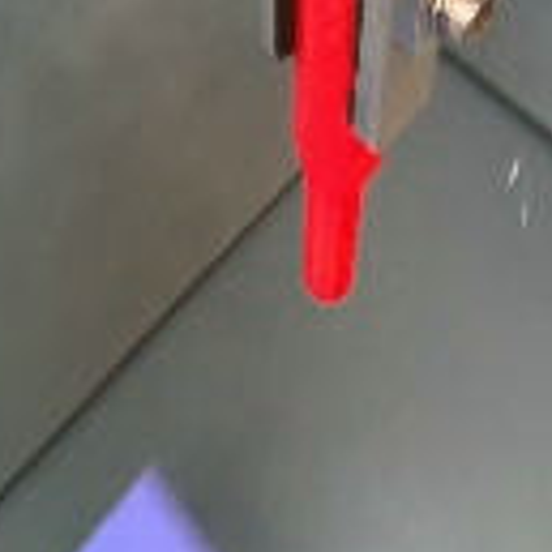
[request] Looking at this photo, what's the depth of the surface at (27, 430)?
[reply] 411 millimetres from the camera.
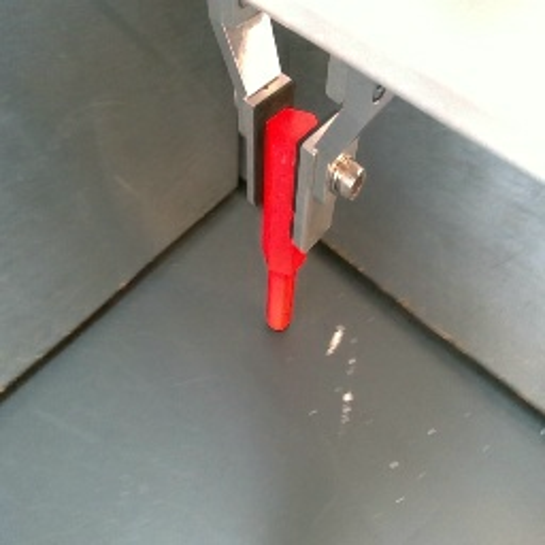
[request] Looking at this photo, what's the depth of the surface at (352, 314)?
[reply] 210 millimetres from the camera.
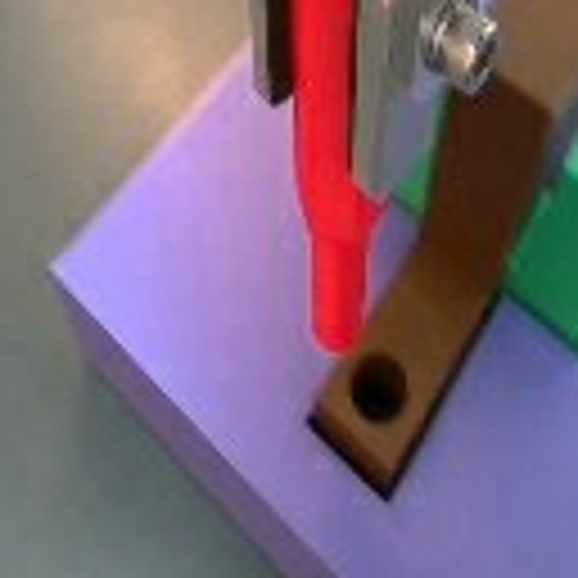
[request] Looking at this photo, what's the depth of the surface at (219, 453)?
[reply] 231 millimetres from the camera.
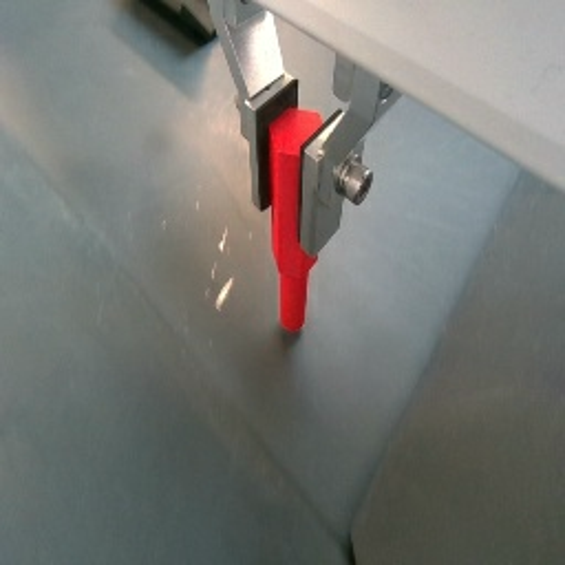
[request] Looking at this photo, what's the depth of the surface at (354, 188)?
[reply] 115 millimetres from the camera.
